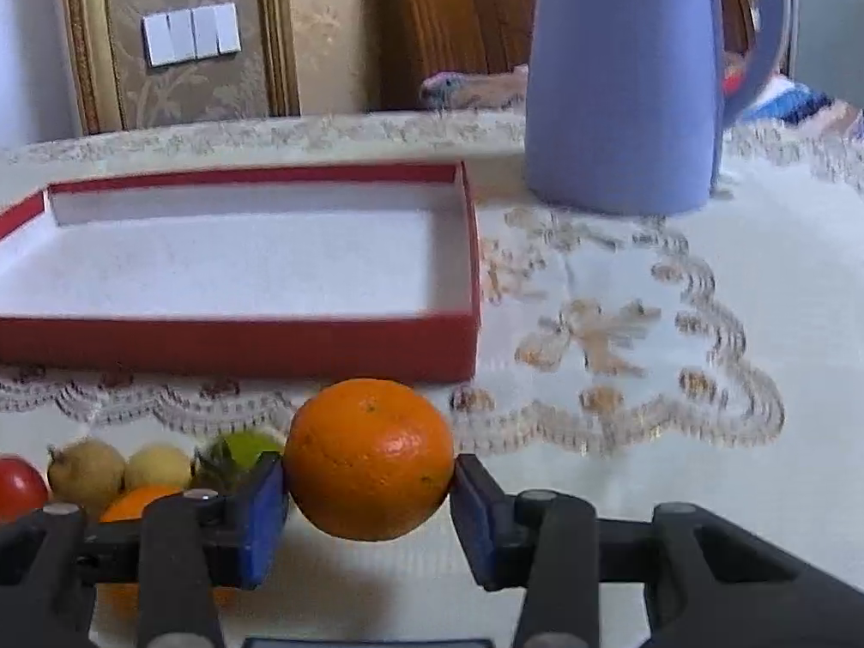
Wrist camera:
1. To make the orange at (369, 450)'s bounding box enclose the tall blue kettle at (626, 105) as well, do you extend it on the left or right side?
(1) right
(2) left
(1)
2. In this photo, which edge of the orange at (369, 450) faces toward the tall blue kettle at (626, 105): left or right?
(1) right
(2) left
(1)
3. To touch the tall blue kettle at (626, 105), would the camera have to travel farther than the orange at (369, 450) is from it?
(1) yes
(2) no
(1)
